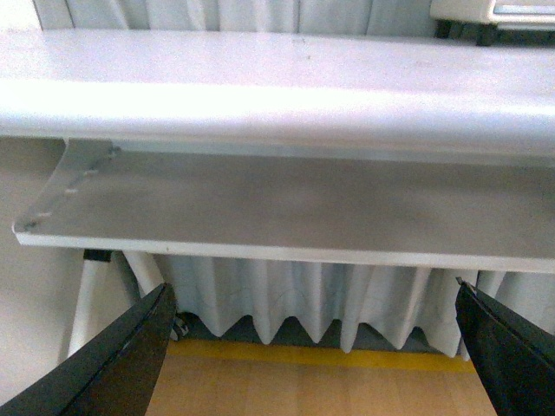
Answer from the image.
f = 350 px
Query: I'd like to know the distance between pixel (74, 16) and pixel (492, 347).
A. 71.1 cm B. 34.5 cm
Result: A.
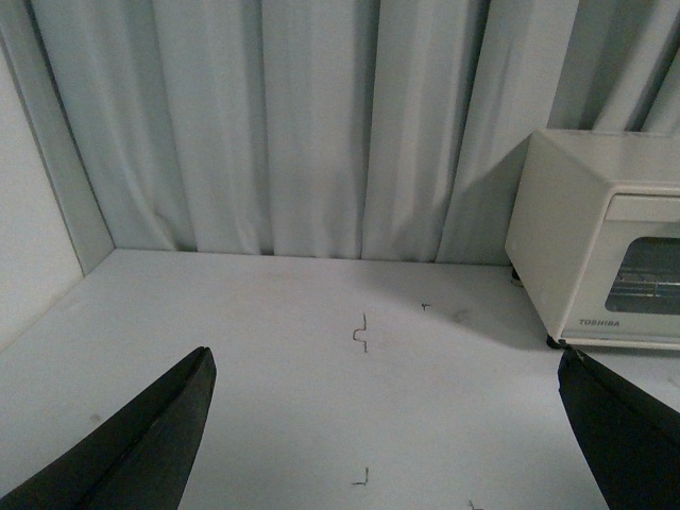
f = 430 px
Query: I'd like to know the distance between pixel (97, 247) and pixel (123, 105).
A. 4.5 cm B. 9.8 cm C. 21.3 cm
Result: C.
